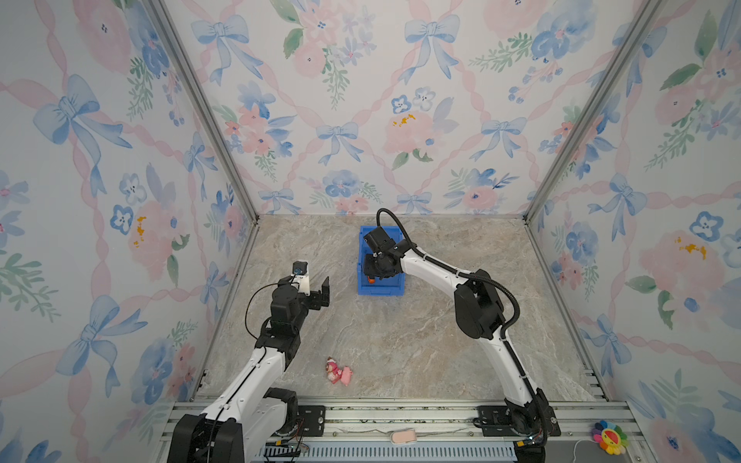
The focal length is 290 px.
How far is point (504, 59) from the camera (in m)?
0.808
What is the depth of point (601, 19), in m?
0.734
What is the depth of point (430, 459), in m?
0.712
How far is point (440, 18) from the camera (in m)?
0.740
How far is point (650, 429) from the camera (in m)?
0.731
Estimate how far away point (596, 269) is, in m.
0.896
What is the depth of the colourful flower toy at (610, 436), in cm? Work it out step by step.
Physical size ~ 7.2 cm
Endpoints: (601, 447), (619, 426)
Size in the image = sqrt((619 - 601)**2 + (447 - 426)**2) = 28 px
Distance = focal length * physical size / size in the image = 290 * 7.2 / 28 = 74.6 cm
